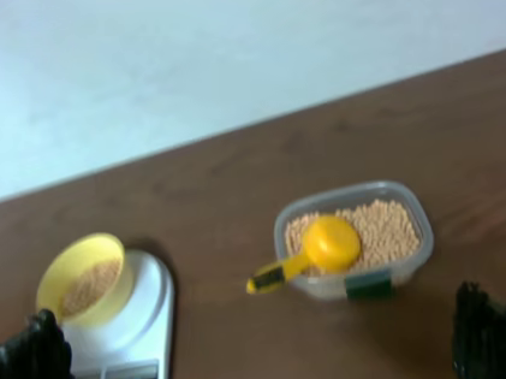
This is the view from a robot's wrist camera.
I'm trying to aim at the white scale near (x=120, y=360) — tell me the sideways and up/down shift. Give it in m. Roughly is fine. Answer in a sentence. Adjust 0.15 metres to the left and 0.29 metres down.
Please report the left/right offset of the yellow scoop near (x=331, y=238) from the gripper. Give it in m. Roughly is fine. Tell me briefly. About 0.09 metres to the right, I think.
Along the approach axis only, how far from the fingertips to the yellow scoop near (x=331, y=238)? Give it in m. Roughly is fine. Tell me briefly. Approximately 0.29 metres.
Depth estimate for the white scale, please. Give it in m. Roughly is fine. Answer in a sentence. I'd say 0.45 metres.
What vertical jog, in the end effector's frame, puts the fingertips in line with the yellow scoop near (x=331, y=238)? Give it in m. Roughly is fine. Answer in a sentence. For the arm to point straight at the yellow scoop near (x=331, y=238), its up/down shift in the gripper's own frame is 0.14 metres down.
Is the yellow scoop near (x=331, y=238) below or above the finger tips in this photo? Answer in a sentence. In the photo, the yellow scoop near (x=331, y=238) is above the finger tips.
